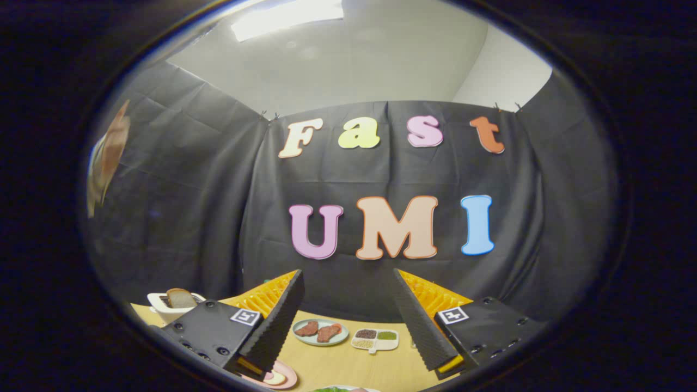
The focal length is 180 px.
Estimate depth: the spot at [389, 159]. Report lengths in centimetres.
89.2 cm

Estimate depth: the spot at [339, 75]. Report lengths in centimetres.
183.0 cm

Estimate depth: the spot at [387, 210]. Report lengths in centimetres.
81.4 cm

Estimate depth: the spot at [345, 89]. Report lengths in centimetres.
207.6 cm

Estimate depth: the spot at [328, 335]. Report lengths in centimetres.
45.4 cm

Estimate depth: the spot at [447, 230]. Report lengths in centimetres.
72.4 cm

